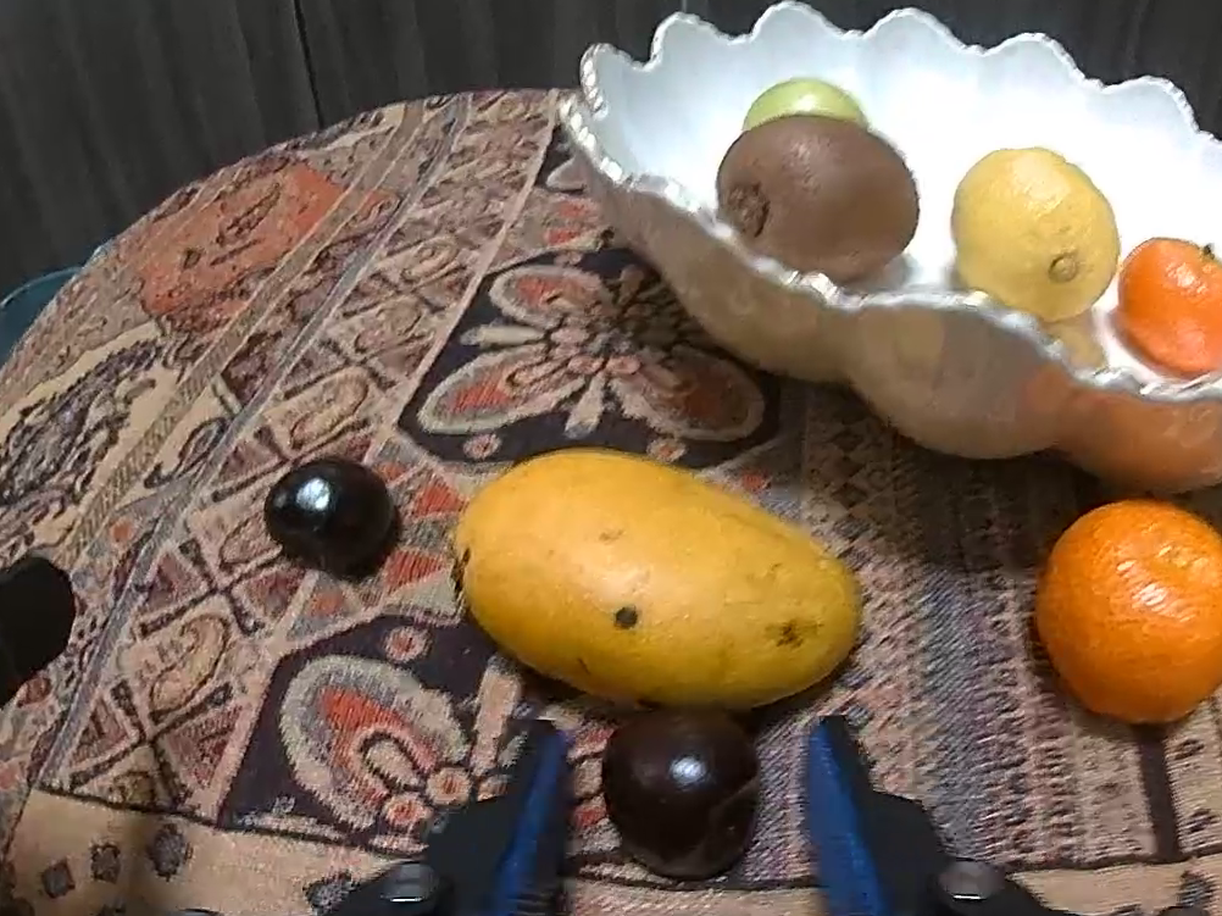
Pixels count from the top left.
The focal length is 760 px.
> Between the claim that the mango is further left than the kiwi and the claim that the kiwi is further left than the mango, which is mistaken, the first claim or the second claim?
the second claim
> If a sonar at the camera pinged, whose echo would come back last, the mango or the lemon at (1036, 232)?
the lemon
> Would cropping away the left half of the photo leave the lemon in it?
yes
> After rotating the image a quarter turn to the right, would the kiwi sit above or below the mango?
below
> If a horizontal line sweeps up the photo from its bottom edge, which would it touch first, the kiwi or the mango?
the mango
